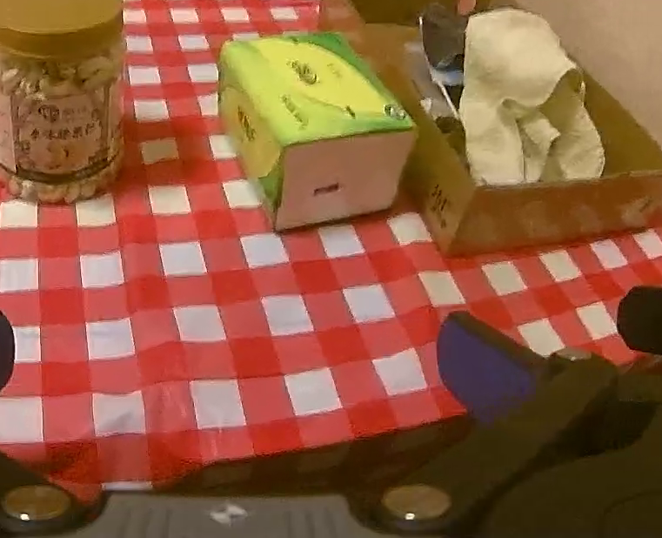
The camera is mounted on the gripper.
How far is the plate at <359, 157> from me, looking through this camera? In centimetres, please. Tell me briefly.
I'd need a view that shows the plate, and this one doesn't.
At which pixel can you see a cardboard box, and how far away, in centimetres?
<549, 209>, 44.7cm
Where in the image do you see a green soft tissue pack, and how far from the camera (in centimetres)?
<314, 122>, 39.0cm
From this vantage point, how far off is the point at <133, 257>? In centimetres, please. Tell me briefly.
I'd estimate 39.8cm.
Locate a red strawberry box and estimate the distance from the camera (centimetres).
I can't answer that: there isn't a red strawberry box in the photo.
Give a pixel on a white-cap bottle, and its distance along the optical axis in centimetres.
I can't find the white-cap bottle in this picture.
